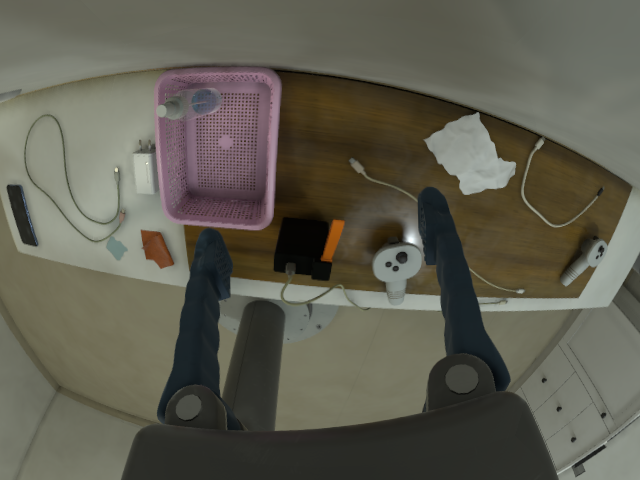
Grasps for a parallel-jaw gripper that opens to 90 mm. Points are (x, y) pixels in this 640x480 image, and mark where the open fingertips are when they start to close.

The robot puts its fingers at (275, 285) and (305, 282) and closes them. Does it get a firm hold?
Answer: Yes

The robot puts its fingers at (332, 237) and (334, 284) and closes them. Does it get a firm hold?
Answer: No

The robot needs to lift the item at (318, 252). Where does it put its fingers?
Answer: [[273, 281], [303, 279]]

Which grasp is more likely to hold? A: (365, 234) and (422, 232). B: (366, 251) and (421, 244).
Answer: B

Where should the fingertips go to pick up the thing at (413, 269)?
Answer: [[365, 257], [420, 244]]

